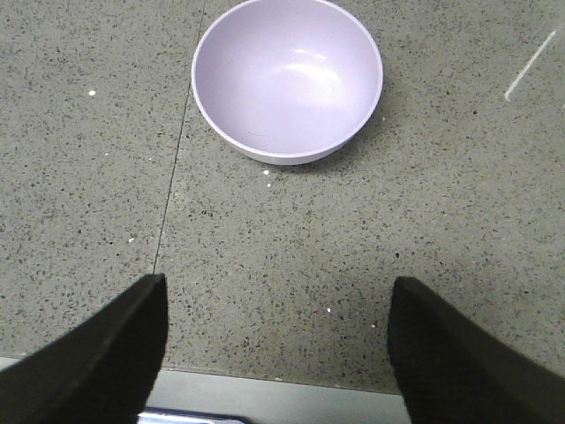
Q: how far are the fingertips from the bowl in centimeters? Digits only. 27.3
